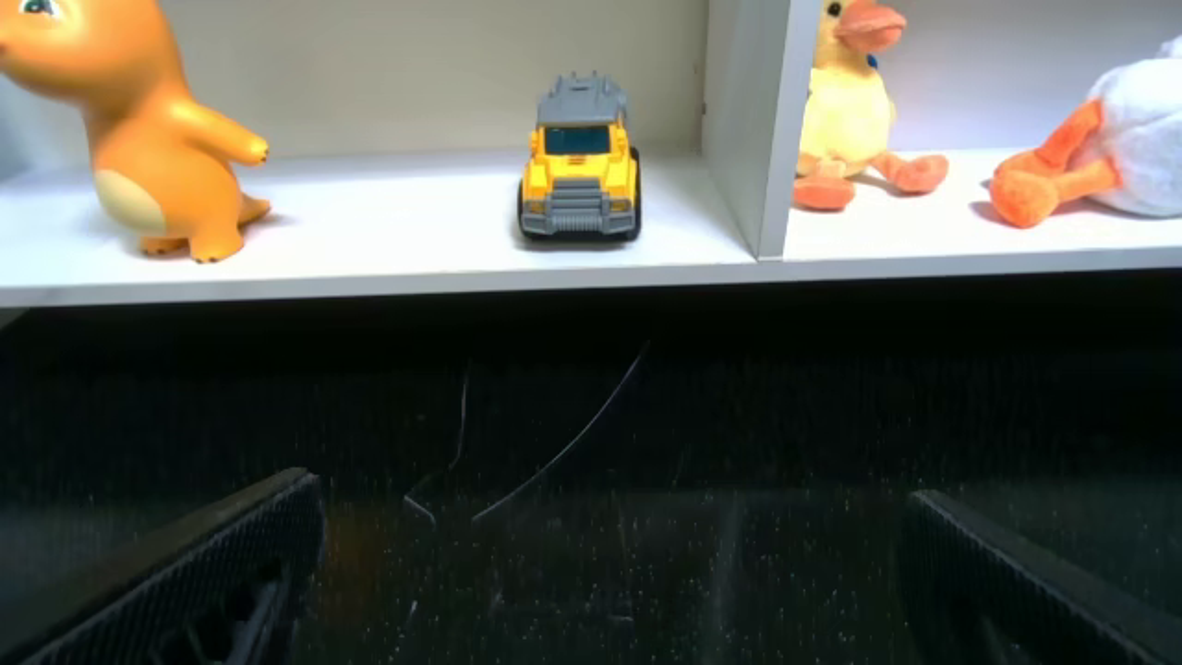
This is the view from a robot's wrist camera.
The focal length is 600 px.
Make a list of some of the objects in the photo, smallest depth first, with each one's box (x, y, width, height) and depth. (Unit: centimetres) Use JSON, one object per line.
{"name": "yellow toy truck", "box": [517, 74, 124, 166], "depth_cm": 28.1}
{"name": "orange dinosaur figurine", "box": [0, 0, 270, 262], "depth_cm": 29.0}
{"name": "white plush toy", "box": [990, 37, 192, 190], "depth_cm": 29.2}
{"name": "yellow plush duck", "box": [794, 0, 153, 211], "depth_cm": 33.0}

